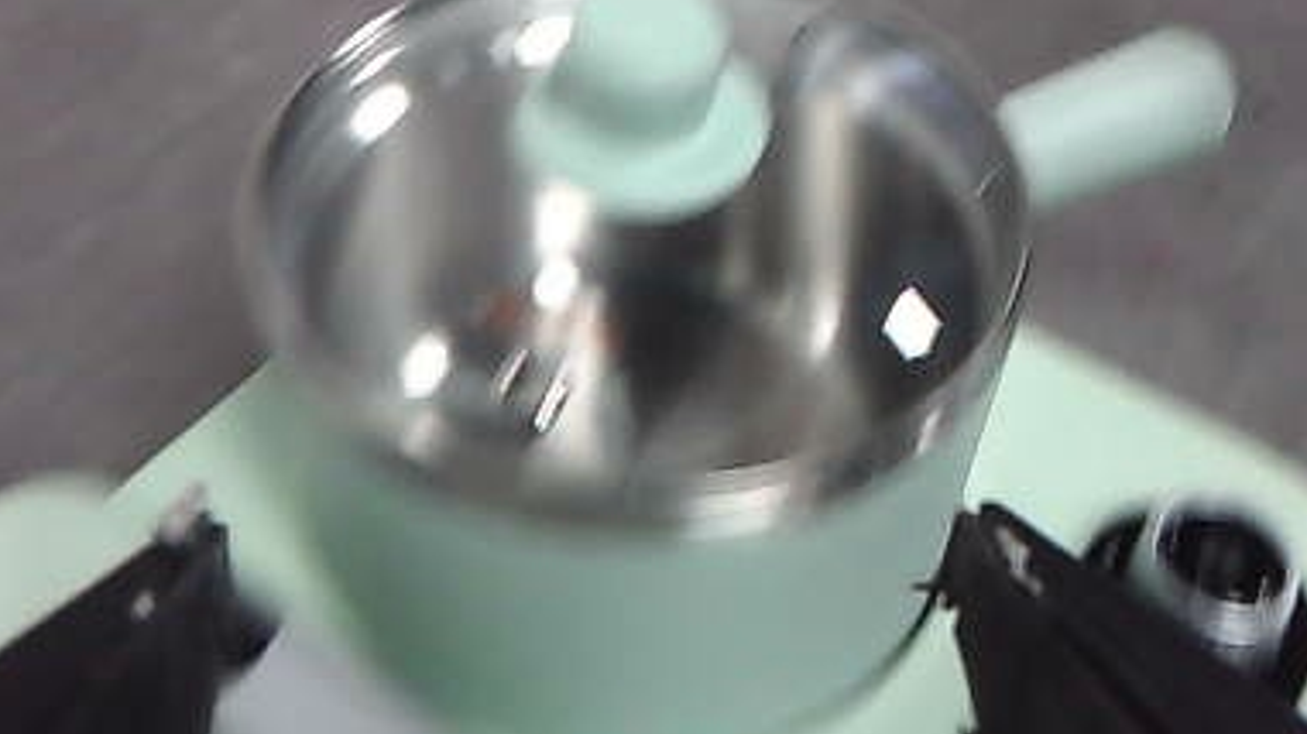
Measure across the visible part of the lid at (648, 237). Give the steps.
Actual size ≈ 15.4 cm
Opposite edges: (244, 220), (1022, 253)
Apparent size = √((1022 - 244)² + (253 - 220)²) = 779 px
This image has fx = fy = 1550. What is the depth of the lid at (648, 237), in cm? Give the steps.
Distance from the camera = focal length × actual size / apparent size = 1550 × 15.4 / 779 = 30.6 cm
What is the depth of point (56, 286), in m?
0.500
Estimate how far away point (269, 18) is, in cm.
60.1
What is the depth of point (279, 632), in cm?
26.8
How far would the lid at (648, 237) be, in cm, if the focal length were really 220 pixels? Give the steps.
Distance from the camera = focal length × actual size / apparent size = 220 × 15.4 / 779 = 4.3 cm
